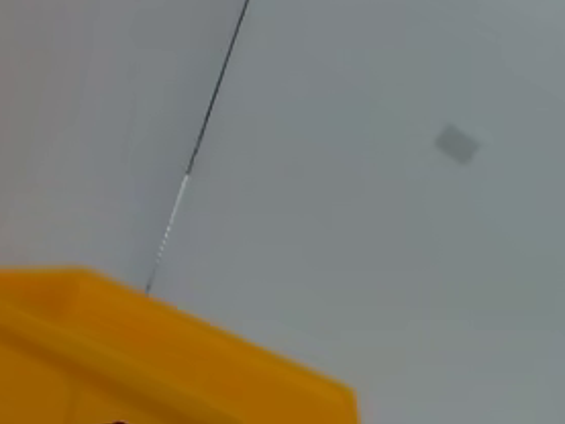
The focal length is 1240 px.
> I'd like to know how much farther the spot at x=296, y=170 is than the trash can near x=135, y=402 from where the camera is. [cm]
42.8 cm behind.
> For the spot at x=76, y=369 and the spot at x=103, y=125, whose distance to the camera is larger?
The spot at x=103, y=125 is more distant.
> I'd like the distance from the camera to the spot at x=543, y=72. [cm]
91.8 cm or so.
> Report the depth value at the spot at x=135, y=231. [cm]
It's about 96.7 cm away.
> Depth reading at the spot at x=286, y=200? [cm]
The spot at x=286, y=200 sits about 98.4 cm away.
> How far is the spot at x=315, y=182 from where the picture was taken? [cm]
Roughly 97.7 cm from the viewpoint.
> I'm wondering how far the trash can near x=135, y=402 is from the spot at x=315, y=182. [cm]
Roughly 44.7 cm.
